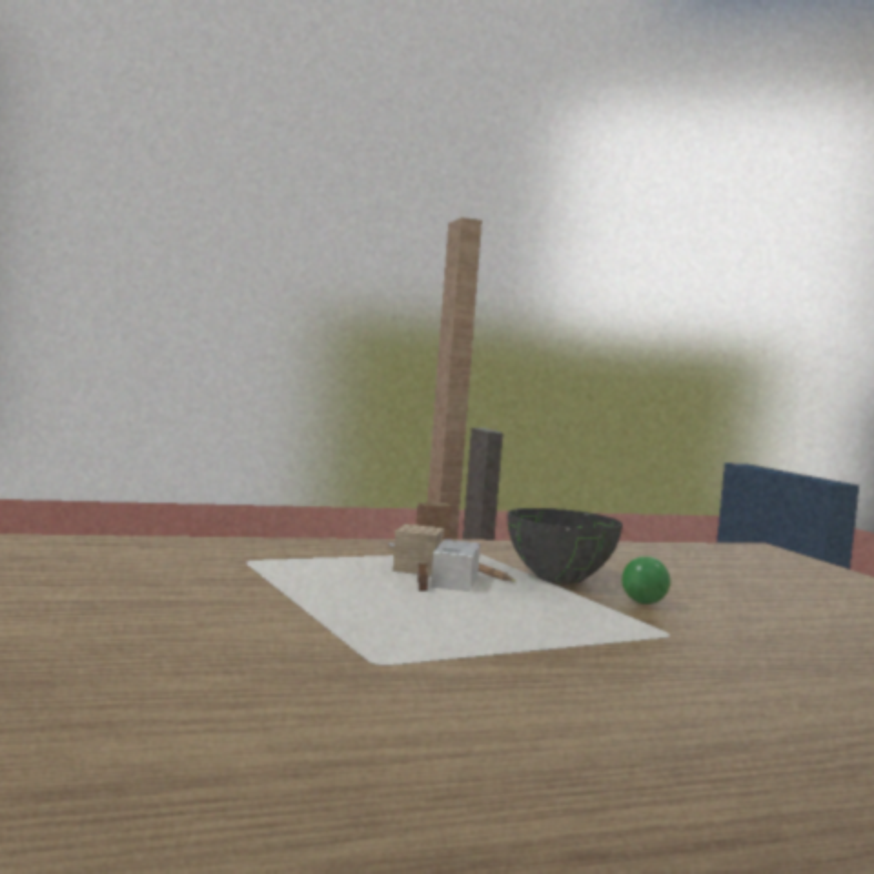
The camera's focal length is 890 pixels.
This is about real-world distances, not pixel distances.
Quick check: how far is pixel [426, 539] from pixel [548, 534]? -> 12.5 centimetres
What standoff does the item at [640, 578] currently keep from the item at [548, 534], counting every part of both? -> 3.2 centimetres
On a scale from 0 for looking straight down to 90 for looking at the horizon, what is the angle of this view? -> 86°
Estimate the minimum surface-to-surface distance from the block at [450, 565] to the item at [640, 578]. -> 14.4 centimetres
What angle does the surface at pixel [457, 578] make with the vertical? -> 0°
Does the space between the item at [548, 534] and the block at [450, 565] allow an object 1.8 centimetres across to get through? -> Yep
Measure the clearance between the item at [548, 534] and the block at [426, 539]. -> 6.9 centimetres
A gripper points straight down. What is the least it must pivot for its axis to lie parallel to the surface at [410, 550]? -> 0°
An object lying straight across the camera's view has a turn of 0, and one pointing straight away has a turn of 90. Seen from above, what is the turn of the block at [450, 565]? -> 81°
